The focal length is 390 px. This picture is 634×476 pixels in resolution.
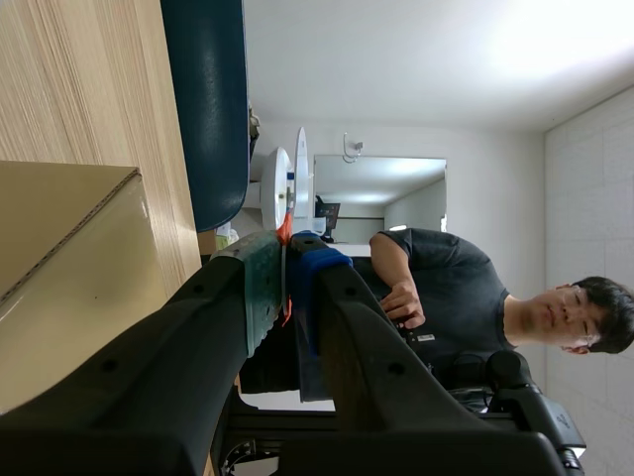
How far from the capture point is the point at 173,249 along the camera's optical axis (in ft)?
1.61

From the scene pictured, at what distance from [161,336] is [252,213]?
2450 millimetres

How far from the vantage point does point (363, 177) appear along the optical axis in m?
2.85

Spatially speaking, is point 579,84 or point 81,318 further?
point 579,84

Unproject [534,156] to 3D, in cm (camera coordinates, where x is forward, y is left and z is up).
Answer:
(247.1, -135.9, 51.2)

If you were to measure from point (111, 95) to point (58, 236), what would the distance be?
0.866 ft

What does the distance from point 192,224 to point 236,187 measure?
0.10 metres

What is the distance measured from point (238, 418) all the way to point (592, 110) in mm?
2316

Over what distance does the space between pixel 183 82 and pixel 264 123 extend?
7.025 ft

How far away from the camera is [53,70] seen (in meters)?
0.26

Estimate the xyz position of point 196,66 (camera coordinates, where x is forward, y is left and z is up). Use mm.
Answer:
(501, 164, 220)

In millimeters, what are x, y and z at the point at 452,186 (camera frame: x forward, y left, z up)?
(2501, -834, 315)

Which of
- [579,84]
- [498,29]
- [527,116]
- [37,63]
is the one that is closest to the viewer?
[37,63]

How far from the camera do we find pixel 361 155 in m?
2.53

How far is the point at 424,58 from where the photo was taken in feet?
5.53

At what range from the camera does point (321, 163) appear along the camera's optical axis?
2667mm

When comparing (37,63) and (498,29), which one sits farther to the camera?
(498,29)

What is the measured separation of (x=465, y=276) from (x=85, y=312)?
1.06 meters

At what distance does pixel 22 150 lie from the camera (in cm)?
23.0

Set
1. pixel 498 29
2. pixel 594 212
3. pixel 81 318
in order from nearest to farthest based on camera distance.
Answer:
pixel 81 318 < pixel 498 29 < pixel 594 212

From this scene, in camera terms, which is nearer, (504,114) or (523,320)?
(523,320)

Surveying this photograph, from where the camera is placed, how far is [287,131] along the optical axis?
255.9cm

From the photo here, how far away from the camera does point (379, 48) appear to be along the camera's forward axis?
5.312 ft
